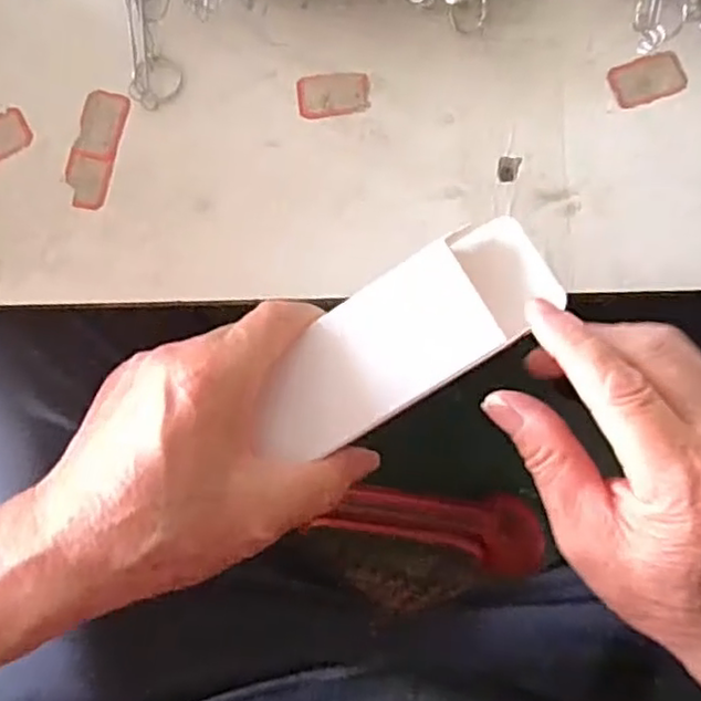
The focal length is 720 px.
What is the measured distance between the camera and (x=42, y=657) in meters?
0.397

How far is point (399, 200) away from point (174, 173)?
0.115 meters

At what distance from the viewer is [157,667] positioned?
406mm

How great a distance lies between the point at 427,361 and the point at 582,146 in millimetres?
145

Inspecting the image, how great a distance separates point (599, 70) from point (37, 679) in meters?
0.425

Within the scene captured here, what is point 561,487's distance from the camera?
0.281 meters

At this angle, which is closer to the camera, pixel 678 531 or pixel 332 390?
pixel 678 531

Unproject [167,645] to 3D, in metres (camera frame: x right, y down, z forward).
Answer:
(-0.098, 0.156, 0.408)

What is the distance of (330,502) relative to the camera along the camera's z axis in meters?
0.306

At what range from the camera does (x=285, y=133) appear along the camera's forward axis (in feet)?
1.190

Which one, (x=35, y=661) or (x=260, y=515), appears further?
(x=35, y=661)

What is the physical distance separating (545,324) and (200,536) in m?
0.152

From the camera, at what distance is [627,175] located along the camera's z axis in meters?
0.346

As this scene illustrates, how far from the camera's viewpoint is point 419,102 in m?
0.356

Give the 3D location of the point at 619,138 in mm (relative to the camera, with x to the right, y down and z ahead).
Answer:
(134, -105, 347)

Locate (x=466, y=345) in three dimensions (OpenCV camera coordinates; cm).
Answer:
(4.7, -0.2, 29.2)

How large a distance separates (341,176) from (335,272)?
4.9cm

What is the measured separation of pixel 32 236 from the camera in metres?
0.366

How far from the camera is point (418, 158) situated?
1.167 feet

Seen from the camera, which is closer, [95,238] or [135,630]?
[95,238]

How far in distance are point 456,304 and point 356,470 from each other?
0.274 ft

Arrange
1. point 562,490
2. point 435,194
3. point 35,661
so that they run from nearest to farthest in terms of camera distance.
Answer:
1. point 562,490
2. point 435,194
3. point 35,661

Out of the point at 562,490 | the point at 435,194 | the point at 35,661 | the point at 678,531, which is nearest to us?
the point at 678,531
